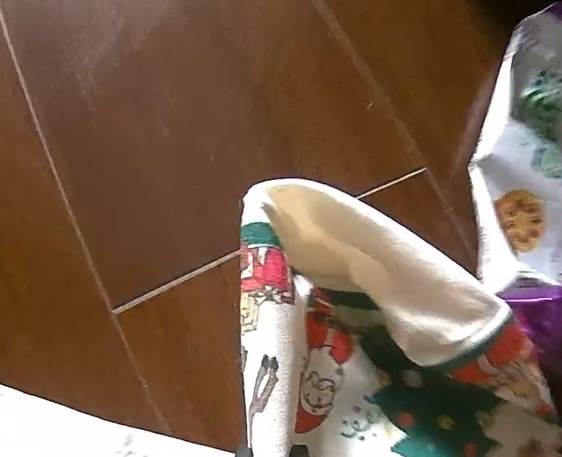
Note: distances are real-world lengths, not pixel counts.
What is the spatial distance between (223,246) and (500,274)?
0.337 ft

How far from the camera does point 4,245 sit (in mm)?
200

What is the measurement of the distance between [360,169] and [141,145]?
0.287 ft

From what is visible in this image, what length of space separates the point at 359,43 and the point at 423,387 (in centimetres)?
15.0

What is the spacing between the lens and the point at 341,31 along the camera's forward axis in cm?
23.7

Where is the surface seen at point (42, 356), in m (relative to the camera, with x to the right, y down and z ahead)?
(-0.089, 0.045, 0.188)

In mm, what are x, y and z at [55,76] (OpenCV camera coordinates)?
(-98, -70, 223)

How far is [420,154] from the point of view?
22.1 cm

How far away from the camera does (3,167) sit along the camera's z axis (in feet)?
0.689

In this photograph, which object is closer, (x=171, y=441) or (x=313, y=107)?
(x=171, y=441)

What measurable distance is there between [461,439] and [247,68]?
16.7 cm

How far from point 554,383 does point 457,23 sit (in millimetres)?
169

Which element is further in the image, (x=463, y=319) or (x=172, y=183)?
(x=172, y=183)

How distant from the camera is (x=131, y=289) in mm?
198

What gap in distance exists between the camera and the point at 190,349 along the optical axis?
0.193 metres

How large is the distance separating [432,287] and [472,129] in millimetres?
107

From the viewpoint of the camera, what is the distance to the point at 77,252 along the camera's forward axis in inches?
7.91

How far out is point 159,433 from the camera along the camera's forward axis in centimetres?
18.3

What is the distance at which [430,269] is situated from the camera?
147 mm

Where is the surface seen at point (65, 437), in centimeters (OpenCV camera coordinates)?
(-7.9, 7.3, 17.9)
